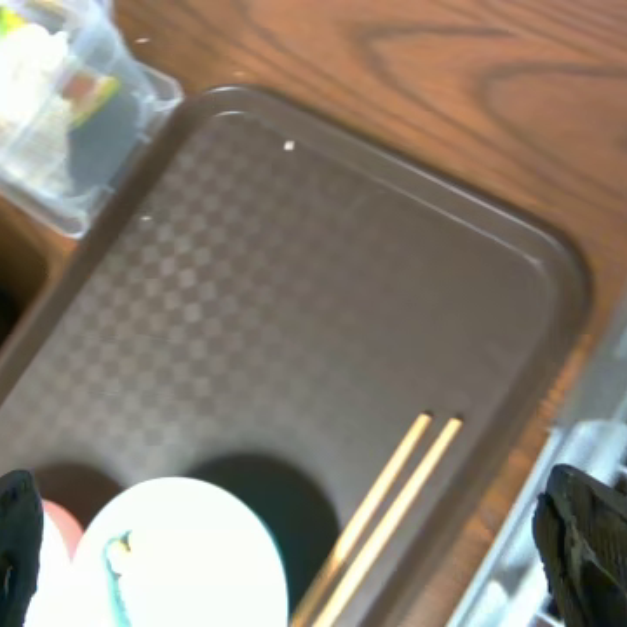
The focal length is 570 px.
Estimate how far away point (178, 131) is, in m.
0.41
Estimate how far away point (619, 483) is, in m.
0.28
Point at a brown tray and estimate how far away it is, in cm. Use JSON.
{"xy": [303, 296], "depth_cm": 35.9}
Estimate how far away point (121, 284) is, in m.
0.39
